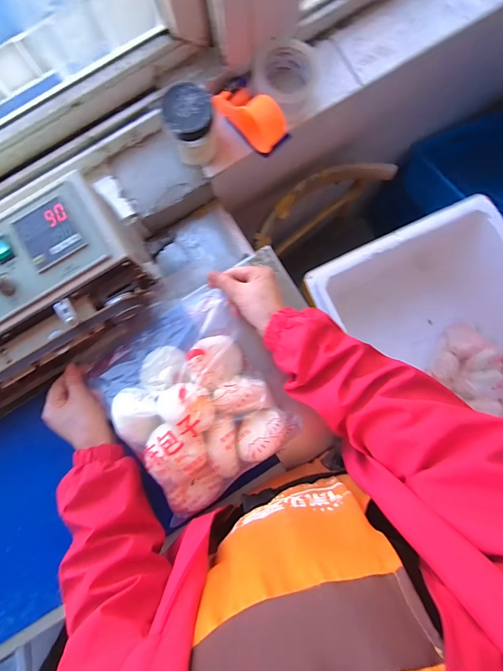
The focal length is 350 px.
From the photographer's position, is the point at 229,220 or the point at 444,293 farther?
the point at 444,293

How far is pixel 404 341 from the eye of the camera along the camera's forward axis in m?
1.046

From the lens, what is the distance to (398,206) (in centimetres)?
113.2

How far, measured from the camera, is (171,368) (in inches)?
17.88

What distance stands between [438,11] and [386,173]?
0.281 meters

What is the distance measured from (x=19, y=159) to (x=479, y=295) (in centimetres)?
104.0

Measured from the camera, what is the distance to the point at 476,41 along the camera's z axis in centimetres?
70.8

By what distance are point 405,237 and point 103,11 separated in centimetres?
65.1

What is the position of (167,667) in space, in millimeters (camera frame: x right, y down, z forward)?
(-53, 210, 220)

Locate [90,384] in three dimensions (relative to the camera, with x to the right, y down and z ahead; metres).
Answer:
(-0.224, 0.069, 0.484)

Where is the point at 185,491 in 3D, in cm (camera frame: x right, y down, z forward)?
(-8.5, 20.1, 45.0)

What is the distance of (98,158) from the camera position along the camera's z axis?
62.3 centimetres

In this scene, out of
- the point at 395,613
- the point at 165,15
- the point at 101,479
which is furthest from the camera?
the point at 165,15

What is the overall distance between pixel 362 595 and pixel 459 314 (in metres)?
0.932

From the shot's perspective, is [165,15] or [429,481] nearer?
[429,481]

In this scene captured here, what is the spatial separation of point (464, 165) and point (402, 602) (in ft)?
4.835

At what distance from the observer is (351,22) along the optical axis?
25.98 inches

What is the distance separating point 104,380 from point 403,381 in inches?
15.00

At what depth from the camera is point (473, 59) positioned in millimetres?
773

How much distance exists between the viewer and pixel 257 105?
55.0 cm

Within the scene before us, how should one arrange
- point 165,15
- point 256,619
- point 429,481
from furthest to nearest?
point 165,15 > point 429,481 > point 256,619

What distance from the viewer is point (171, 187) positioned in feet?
2.101

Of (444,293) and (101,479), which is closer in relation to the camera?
(101,479)
